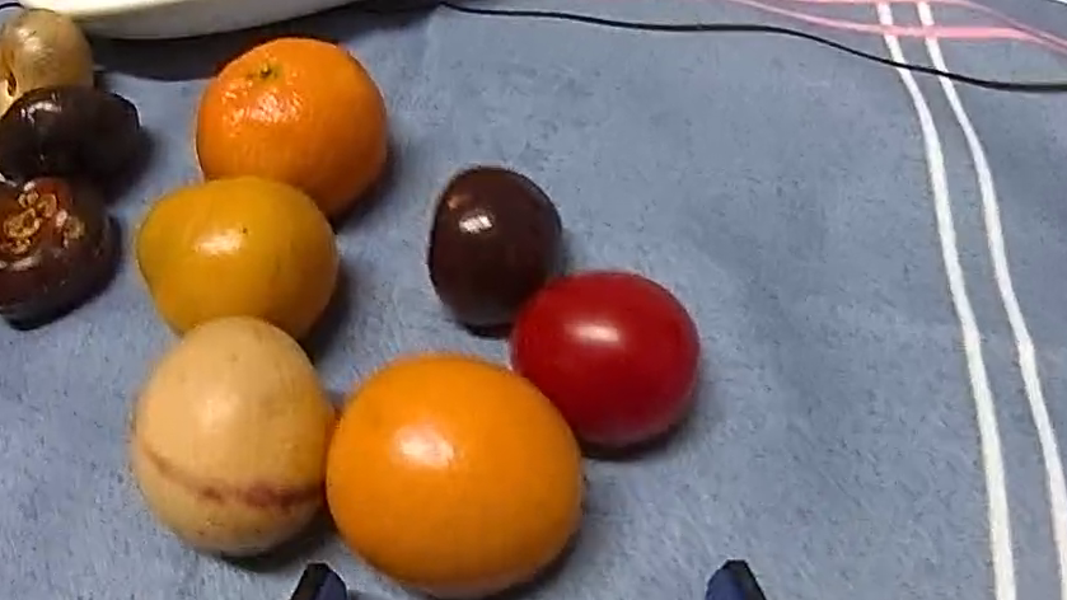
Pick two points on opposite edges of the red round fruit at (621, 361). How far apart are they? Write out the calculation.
Actual size ≈ 3.2 cm
Edge pixels: (548, 285), (678, 421)
Size in the image = √((678 − 548)² + (421 − 285)²) = 188 px
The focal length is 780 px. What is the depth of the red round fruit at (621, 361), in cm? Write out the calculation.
Distance = focal length × actual size / size in the image = 780 × 3.2 / 188 = 13.3 cm
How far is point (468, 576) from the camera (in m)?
0.112
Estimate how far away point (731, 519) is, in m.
0.133
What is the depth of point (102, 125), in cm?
17.8
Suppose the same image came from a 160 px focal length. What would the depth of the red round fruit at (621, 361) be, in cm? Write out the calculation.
Distance = focal length × actual size / size in the image = 160 × 3.2 / 188 = 2.7 cm
